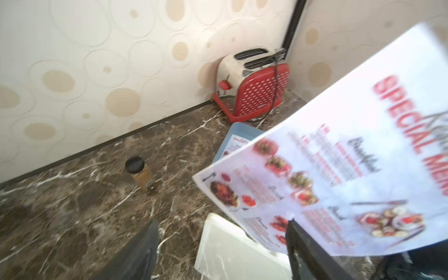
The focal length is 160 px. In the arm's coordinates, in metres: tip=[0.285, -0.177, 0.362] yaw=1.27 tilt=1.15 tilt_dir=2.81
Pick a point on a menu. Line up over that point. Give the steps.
Menu: pixel (347, 169)
Going straight down, the gripper lands at: (213, 260)
Gap right in the image: about 0.079 m
Gap up in the image: about 0.029 m
Image right, in the arm's axes = (cos(yaw), sin(yaw)) = (cos(1.27), sin(1.27)) = (0.296, 0.955)
Image up, in the arm's axes = (-sin(yaw), cos(yaw)) = (-0.955, 0.296)
Move = gap right * image right + gap up * image up = 0.079 * (0.296, 0.955) + 0.029 * (-0.955, 0.296) = (-0.004, 0.084) m
Goal = tip + move = (0.285, -0.177) + (-0.004, 0.084) = (0.281, -0.093) m
Length of the move = sqrt((-0.004)^2 + 0.084^2) = 0.084 m
Lined up before the move (within 0.02 m)? 0.084 >= 0.02, so no
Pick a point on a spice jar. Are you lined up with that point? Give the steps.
Spice jar: pixel (137, 168)
Going straight down, the gripper lands at: (213, 260)
Gap right in the image: about -0.193 m
Gap up in the image: about 0.172 m
Image right, in the arm's axes = (cos(yaw), sin(yaw)) = (cos(1.27), sin(1.27)) = (0.296, 0.955)
Image up, in the arm's axes = (-sin(yaw), cos(yaw)) = (-0.955, 0.296)
Move = gap right * image right + gap up * image up = -0.193 * (0.296, 0.955) + 0.172 * (-0.955, 0.296) = (-0.221, -0.133) m
Goal = tip + move = (0.285, -0.177) + (-0.221, -0.133) = (0.064, -0.310) m
Length of the move = sqrt((-0.221)^2 + (-0.133)^2) = 0.258 m
Lined up (within 0.02 m)? 0.258 >= 0.02, so no
